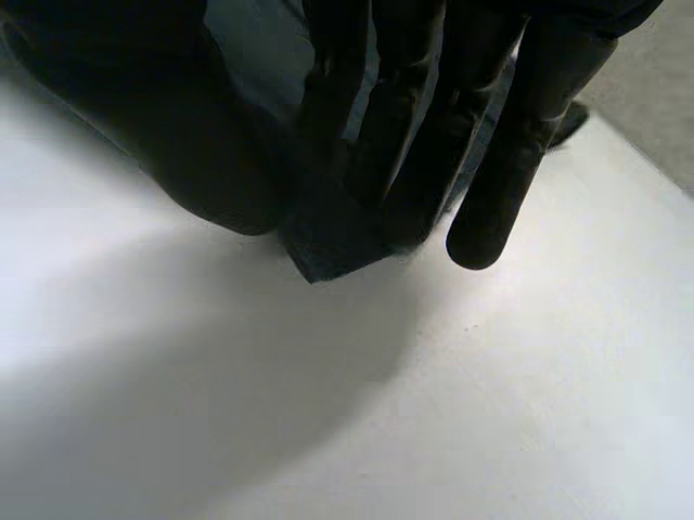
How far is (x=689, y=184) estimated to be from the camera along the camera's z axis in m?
0.54

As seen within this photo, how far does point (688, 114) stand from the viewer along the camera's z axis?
0.53m

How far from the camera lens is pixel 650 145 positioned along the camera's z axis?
0.56 m

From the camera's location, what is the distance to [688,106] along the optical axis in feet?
1.72

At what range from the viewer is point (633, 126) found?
1.855 ft

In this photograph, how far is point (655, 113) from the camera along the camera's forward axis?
54.7 cm

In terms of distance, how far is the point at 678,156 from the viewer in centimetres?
54.0

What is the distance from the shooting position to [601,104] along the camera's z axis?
0.59 metres

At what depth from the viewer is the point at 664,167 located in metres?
0.55
